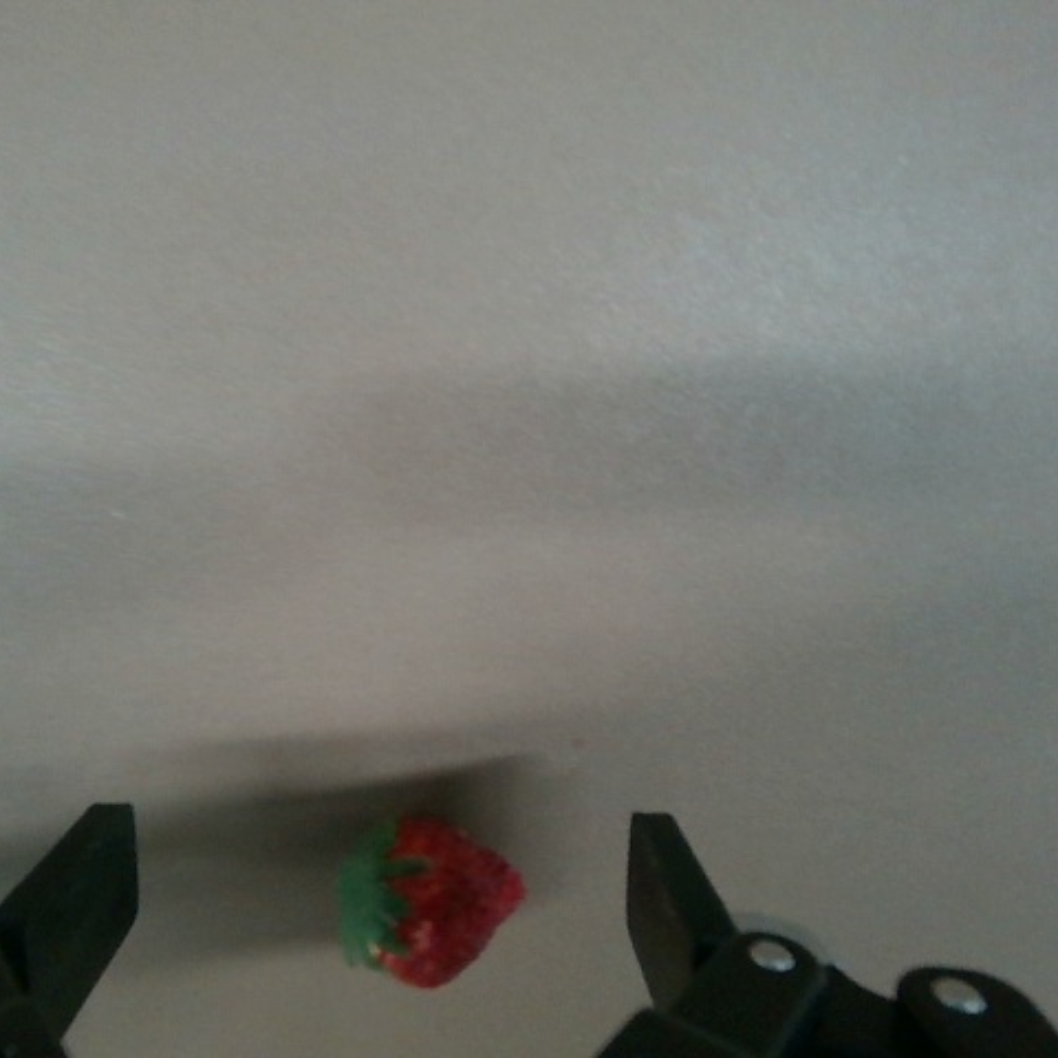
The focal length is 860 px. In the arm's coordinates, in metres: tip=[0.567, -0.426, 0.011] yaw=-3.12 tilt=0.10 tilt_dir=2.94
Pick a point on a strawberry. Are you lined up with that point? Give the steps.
Strawberry: at (426, 893)
Where the gripper would land: (383, 861)
Gap right in the picture ≈ 0.008 m
Gap up in the picture ≈ -0.003 m
Picture right, in the arm's axes = (cos(yaw), sin(yaw)) = (cos(-3.12), sin(-3.12)) = (-1.000, -0.022)
Picture up, in the arm's axes = (-sin(yaw), cos(yaw)) = (0.022, -1.000)
Move = gap right * picture right + gap up * picture up = 0.008 * (-1.000, -0.022) + (-0.003) * (0.022, -1.000) = (-0.008, 0.003) m
Target = tip + move = (0.567, -0.426) + (-0.008, 0.003) = (0.559, -0.423) m
Distance to move = sqrt((-0.008)^2 + 0.003^2) = 0.009 m
Lined up (within 0.02 m)? 0.009 < 0.02, so yes
